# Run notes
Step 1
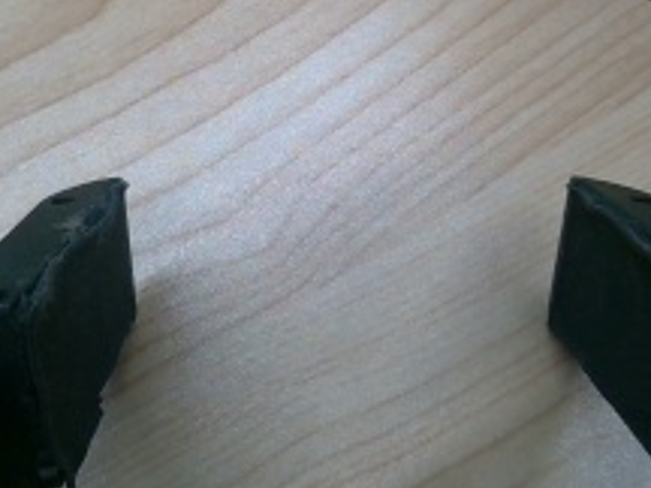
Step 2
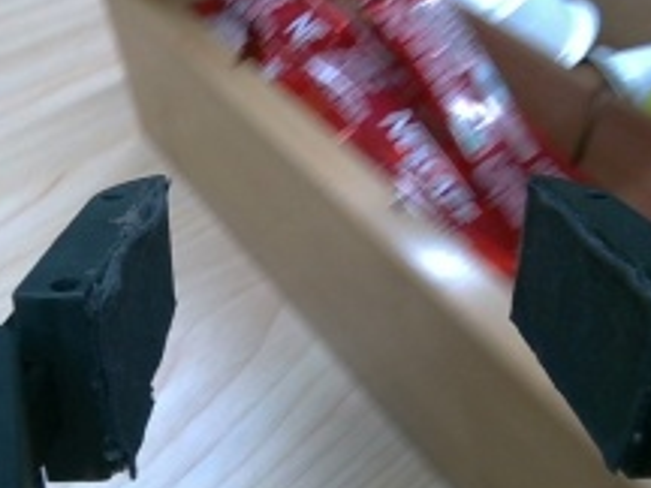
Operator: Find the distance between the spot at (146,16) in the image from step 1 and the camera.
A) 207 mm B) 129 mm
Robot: B
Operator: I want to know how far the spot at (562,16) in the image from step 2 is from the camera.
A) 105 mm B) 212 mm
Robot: B
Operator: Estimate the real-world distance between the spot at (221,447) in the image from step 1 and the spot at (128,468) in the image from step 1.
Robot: 14 mm
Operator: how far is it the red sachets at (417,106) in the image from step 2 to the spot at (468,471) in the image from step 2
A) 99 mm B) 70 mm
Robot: A
